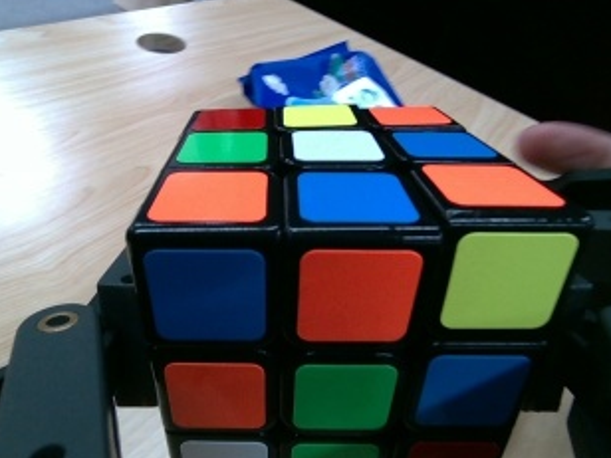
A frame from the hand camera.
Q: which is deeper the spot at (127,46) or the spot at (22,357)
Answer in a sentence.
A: I'd go with the spot at (127,46).
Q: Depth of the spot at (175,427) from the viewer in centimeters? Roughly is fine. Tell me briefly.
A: Looks like 8 centimetres.
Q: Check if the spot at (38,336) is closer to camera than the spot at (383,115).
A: yep
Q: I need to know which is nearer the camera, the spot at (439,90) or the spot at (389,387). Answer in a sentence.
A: The spot at (389,387) is in front.
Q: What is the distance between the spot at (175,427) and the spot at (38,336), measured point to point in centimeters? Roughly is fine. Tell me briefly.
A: Roughly 3 centimetres in a straight line.
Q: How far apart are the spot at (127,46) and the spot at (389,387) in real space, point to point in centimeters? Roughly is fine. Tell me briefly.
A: Estimated: 44 centimetres.
